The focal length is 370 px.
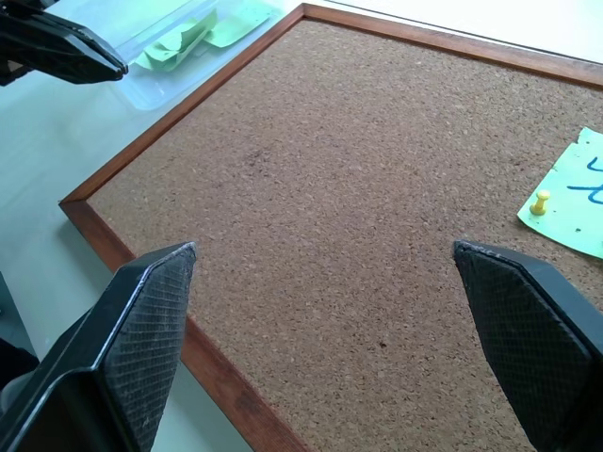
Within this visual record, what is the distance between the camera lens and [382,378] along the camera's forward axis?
0.165 m

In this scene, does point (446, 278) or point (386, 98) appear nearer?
point (446, 278)

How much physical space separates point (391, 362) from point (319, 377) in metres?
0.034

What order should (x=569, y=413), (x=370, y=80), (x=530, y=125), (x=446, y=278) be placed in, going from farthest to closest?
(x=370, y=80), (x=530, y=125), (x=446, y=278), (x=569, y=413)

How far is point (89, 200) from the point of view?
0.284 metres

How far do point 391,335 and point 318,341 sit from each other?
0.114 feet

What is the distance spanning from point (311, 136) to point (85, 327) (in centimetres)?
22.1

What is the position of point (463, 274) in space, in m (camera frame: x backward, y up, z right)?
(-0.095, -0.012, 0.043)

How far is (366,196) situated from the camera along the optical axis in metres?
0.222

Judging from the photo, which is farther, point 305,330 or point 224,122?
point 224,122

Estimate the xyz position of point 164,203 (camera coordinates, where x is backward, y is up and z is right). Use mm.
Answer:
(-263, 16, -94)

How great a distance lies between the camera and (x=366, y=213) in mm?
216

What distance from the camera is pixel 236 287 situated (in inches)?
8.31

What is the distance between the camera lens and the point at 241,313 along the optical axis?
0.201 m

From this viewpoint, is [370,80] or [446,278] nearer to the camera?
[446,278]

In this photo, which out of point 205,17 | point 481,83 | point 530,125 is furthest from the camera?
point 205,17

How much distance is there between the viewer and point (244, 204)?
244 mm

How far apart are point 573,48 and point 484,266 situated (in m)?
0.236

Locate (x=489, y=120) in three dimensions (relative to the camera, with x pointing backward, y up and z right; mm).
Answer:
(-229, 66, 120)

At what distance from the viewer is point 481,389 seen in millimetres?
152

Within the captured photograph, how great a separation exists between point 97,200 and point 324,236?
184mm

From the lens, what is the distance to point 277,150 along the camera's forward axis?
0.265m

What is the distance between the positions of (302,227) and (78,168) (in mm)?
213
